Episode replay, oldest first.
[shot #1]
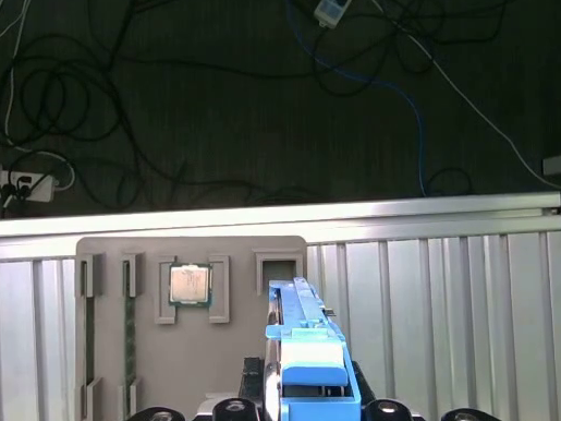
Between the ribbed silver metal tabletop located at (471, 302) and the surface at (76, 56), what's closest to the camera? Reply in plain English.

Between the surface at (76, 56) and the ribbed silver metal tabletop located at (471, 302), the nearer to the camera turns out to be the ribbed silver metal tabletop located at (471, 302).

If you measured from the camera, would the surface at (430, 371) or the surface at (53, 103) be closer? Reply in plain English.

In the comparison between the surface at (430, 371) and the surface at (53, 103), the closer to the camera is the surface at (430, 371).

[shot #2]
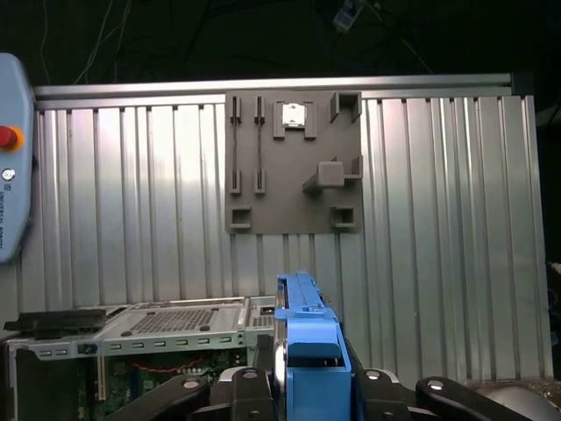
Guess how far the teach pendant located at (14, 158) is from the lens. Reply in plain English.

The teach pendant located at (14, 158) is at a depth of 481 mm.

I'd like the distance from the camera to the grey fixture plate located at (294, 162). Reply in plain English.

Judging by eye, the grey fixture plate located at (294, 162) is 528 mm from the camera.

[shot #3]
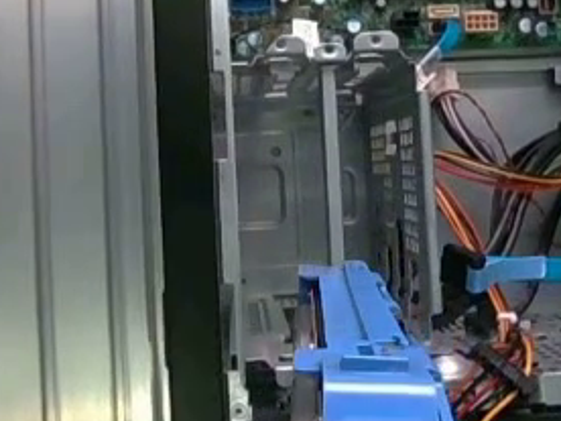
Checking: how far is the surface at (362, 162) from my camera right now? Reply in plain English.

The range from the camera to the surface at (362, 162) is 453 mm.

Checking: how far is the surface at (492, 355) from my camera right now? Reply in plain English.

Relative to the camera, the surface at (492, 355) sits at a depth of 290 mm.

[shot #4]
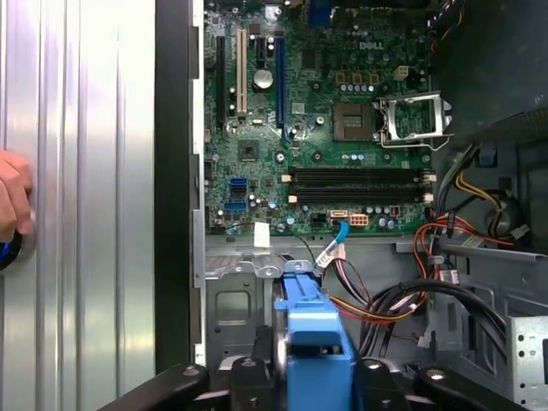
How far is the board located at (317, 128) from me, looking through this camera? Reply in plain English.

In this image, the depth of the board located at (317, 128) is roughly 364 mm.

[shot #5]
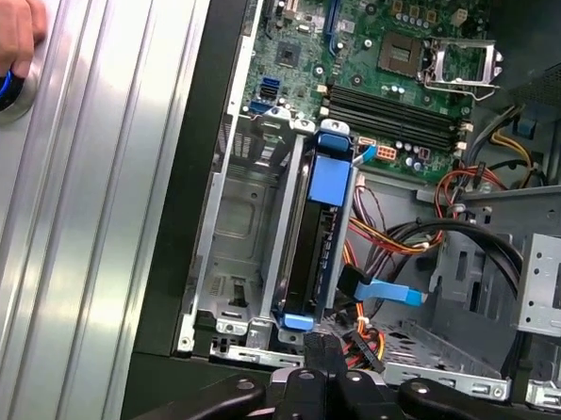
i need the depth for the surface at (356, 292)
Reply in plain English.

The range from the camera to the surface at (356, 292) is 176 mm.

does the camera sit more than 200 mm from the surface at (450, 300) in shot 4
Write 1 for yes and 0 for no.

1

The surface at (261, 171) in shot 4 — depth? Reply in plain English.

The distance from the camera to the surface at (261, 171) in shot 4 is 357 mm.

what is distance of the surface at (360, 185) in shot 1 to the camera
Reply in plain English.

The surface at (360, 185) in shot 1 lies at roughly 1254 mm from the camera.

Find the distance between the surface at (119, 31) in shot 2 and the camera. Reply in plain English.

Measured from the camera, the surface at (119, 31) in shot 2 is 1366 mm away.

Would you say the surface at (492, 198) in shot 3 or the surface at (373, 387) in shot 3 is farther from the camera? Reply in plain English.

Of the surface at (492, 198) in shot 3 and the surface at (373, 387) in shot 3, the camera is farther from the surface at (492, 198) in shot 3.

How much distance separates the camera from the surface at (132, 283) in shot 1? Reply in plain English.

The camera sees the surface at (132, 283) in shot 1 at a depth of 368 mm.

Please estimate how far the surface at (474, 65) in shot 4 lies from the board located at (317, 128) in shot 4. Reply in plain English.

distance from the surface at (474, 65) in shot 4 to the board located at (317, 128) in shot 4 is roughly 156 mm

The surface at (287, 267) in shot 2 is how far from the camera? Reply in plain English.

From the lens, the surface at (287, 267) in shot 2 is about 528 mm away.

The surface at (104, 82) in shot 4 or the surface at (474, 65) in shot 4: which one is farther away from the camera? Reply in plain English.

Of the surface at (104, 82) in shot 4 and the surface at (474, 65) in shot 4, the one sitting further away is the surface at (104, 82) in shot 4.

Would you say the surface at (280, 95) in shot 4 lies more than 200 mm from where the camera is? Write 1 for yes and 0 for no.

1

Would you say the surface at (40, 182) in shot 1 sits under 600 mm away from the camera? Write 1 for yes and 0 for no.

0

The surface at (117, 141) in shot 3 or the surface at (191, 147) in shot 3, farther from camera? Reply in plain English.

For the surface at (117, 141) in shot 3 versus the surface at (191, 147) in shot 3, the deeper object is the surface at (117, 141) in shot 3.

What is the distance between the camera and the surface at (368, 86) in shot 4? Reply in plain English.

Relative to the camera, the surface at (368, 86) in shot 4 sits at a depth of 367 mm.

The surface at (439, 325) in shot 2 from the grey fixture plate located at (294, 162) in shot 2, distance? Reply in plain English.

distance from the surface at (439, 325) in shot 2 to the grey fixture plate located at (294, 162) in shot 2 is roughly 341 mm

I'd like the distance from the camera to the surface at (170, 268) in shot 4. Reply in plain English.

The estimated depth of the surface at (170, 268) in shot 4 from the camera is 190 mm.

